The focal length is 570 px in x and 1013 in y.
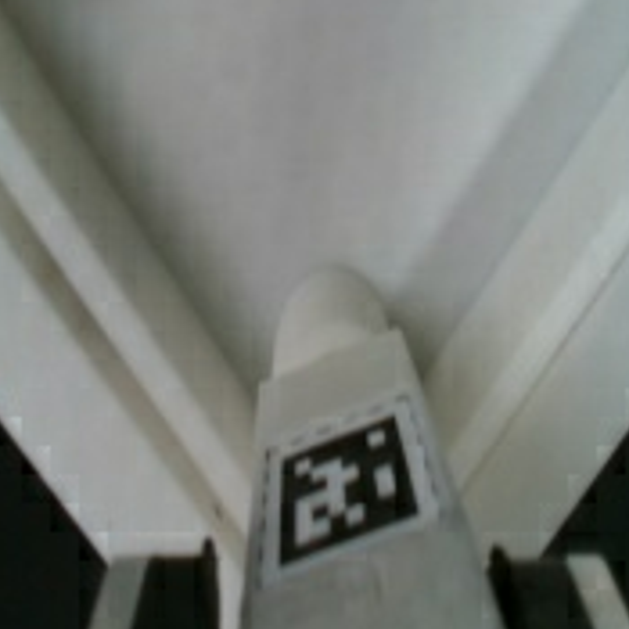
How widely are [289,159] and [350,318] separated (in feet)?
0.091

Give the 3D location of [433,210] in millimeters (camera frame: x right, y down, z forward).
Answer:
(30, -15, 145)

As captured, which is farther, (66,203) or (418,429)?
(66,203)

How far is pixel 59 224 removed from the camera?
11.8 cm

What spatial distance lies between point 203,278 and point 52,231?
0.038 m

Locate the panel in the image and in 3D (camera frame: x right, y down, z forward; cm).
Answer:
(267, 116), at (-1.2, -2.7, 13.9)

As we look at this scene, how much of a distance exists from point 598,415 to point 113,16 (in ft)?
0.405

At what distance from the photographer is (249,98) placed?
0.454 ft

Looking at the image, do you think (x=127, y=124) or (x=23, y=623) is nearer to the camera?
(x=127, y=124)

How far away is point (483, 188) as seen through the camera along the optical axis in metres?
0.145

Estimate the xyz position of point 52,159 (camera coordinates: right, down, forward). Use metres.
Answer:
(-0.056, -0.019, 0.122)

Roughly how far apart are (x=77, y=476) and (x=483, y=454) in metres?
0.092

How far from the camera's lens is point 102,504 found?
0.129m

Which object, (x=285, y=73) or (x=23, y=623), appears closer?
(x=285, y=73)

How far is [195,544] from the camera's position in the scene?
0.131 metres

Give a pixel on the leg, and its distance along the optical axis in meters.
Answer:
(357, 530), 0.074 meters

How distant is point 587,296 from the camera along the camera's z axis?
124mm

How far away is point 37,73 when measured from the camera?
133mm

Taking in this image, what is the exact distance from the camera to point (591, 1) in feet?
0.447
